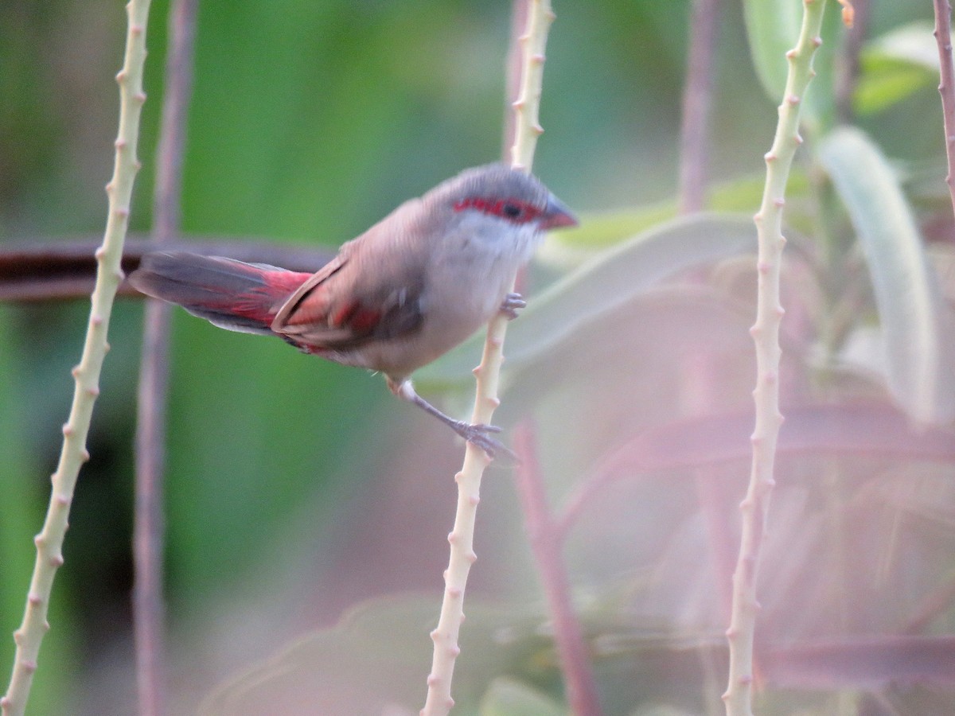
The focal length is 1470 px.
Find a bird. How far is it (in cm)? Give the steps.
Location: (385, 282)
Endpoints: (137, 289), (576, 220)
Size in the image = √((576 - 137)² + (289 - 220)²) = 444 px
Actual size ≈ 9.8 cm
Distance from the camera = focal length × actual size / size in the image = 1470 × 9.8 / 444 = 32.4 cm
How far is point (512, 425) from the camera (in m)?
0.332
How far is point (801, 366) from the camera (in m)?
0.359
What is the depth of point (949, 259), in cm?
37.9
